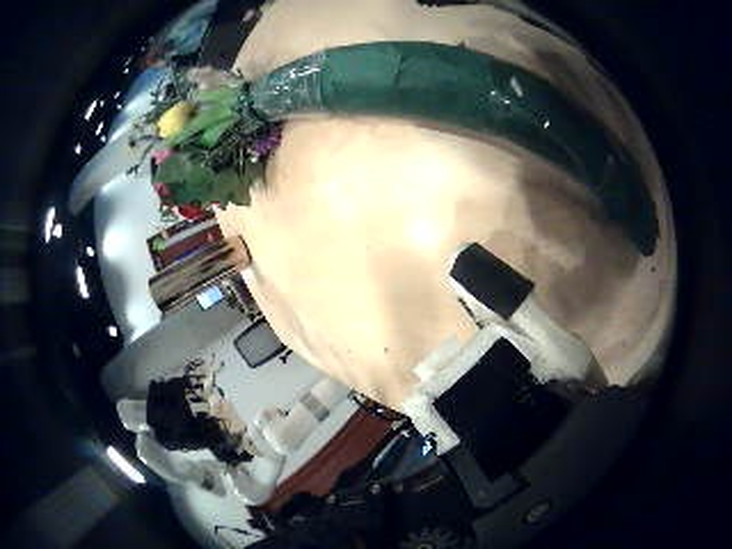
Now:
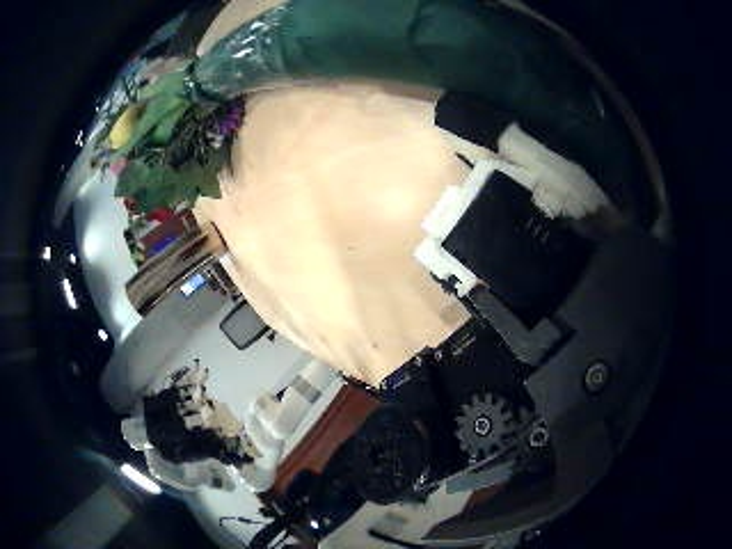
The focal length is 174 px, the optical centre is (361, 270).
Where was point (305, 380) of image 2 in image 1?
[315, 397]
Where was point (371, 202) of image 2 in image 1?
[387, 211]
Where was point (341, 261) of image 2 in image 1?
[360, 268]
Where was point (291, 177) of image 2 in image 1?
[320, 193]
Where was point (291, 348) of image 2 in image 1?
[304, 368]
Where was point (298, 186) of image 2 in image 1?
[325, 201]
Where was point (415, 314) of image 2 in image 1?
[428, 318]
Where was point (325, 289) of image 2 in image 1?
[344, 298]
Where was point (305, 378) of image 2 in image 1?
[315, 395]
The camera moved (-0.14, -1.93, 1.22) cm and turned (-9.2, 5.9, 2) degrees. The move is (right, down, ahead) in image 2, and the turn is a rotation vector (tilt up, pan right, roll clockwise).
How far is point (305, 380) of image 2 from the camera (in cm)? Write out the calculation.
Match in image 1: (315, 397)
Lens distortion: too large to triangulate
Depth by eye ≈ 45.0 cm
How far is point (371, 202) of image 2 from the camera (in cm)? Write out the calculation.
Match in image 1: (387, 211)
Lens distortion: small
Without the rotation = (387, 211) rotated by (9.2, -5.9, -2) degrees = (367, 178)
Parallax in y = 178 - 202 = -24 px
Pixels from centre = 178 - 270 = -92 px
Depth = (focal length × move down - pixels from centre × move ahead) / parallax = (174 × (-1.93) - (-92) × 1.22) / (-24) = (-335.82 - (-112.24)) / (-24) = -223.58 / (-24) = 9.3 cm
